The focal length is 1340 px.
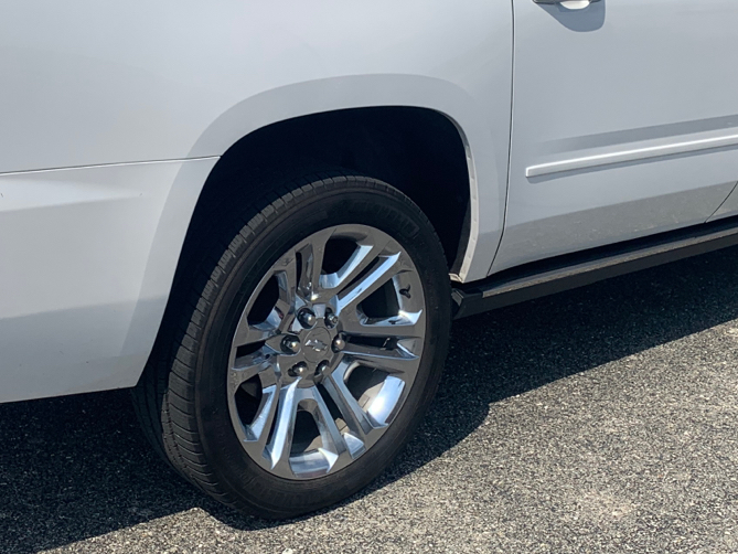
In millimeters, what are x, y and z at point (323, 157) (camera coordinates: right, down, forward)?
(-112, -295, 3291)

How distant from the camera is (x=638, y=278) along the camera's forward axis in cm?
525

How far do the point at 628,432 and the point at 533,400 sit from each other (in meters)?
0.32

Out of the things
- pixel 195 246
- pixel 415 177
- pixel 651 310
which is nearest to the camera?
pixel 195 246

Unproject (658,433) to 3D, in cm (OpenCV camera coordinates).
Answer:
(80, 43, 387)

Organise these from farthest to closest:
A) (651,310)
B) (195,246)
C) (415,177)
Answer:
(651,310)
(415,177)
(195,246)

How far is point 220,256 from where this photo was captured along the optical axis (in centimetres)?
298

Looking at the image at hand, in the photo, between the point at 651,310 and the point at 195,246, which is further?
the point at 651,310

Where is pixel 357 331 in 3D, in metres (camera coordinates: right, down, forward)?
(-0.03, 0.13, 3.37)

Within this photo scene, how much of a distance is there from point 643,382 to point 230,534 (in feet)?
5.03

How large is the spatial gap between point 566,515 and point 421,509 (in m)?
0.35

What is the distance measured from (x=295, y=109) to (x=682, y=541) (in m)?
1.38

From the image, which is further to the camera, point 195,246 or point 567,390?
point 567,390

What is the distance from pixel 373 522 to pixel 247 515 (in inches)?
12.1

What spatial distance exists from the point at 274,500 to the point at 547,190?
112 centimetres

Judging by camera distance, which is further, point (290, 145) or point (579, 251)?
point (579, 251)

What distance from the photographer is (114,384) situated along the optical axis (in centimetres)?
300

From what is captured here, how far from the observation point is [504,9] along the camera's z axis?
338cm

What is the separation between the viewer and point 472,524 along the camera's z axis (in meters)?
3.34

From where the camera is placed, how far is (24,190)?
264 cm

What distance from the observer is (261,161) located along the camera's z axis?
3.15 meters

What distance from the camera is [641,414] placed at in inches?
157

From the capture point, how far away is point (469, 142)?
341 cm
